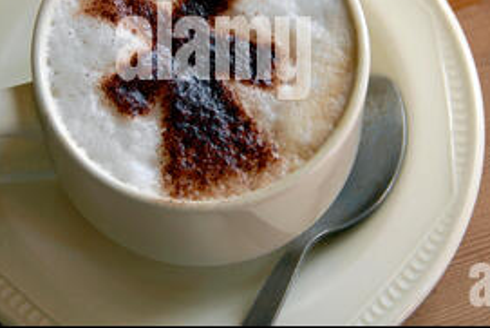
[request] Checking: how far is the cup rim at [201, 203] from my camera right now? A rough figure will do.
[reply] 32 cm
[request] Give an estimate of the distance between the cup rim at [201, 203] and the white ceramic cup at [120, 205]. A rough figure will do.
[reply] 2 cm
[request] How far back from the lens is the white saucer? A rough figure will do.
[reply] 35 cm
[request] what is distance of the coffee cup at [102, 162] to the camera
A rough figure will do.
[reply] 34 cm
[request] What depth would a depth sensor at the camera report for pixel [319, 104]? A rough figure will do.
[reply] 34 cm
[request] the camera and the white ceramic cup at [120, 205] less than 20 cm apart?
[reply] nope
